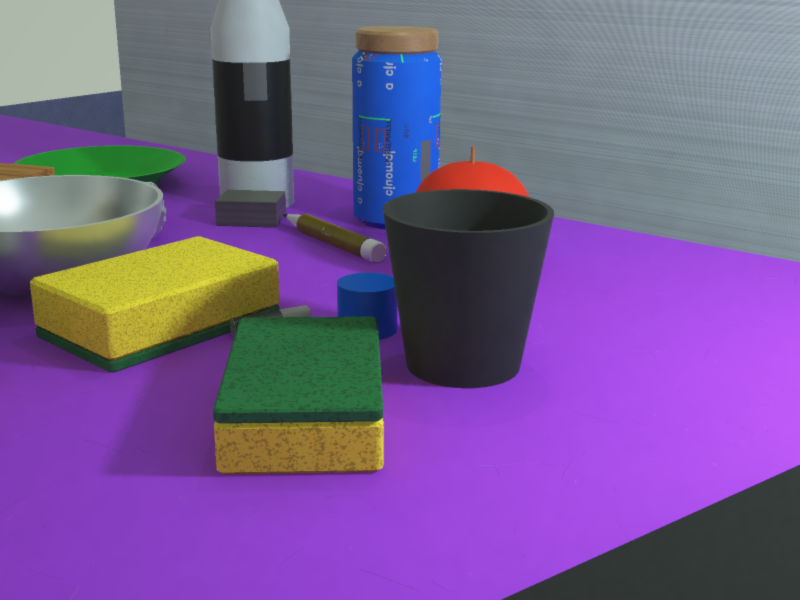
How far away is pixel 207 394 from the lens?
468 mm

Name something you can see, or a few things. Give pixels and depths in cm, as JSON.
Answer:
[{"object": "marker", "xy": [339, 237], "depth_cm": 68.1}, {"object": "bowl", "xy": [68, 210], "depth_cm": 66.7}]

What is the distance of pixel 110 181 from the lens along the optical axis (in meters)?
0.663

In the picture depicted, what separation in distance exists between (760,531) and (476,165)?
32.5 cm

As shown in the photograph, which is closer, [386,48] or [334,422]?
[334,422]

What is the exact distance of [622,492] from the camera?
38.8 centimetres

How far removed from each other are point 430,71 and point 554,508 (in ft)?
1.337

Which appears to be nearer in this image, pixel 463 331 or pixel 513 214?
pixel 463 331

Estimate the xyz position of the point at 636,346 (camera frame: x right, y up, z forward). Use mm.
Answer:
(126, -25, 528)

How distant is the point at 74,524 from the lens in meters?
0.364

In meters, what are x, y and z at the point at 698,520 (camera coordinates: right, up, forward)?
(0.104, -0.077, 0.347)

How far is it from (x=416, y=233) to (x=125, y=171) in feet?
1.716

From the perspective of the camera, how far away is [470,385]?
47.6 cm

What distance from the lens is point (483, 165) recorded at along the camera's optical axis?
24.15 inches

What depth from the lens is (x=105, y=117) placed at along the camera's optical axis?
16.671 ft

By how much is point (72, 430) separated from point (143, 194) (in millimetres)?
249

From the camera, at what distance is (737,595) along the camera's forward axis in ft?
1.009

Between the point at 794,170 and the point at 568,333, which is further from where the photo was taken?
the point at 794,170
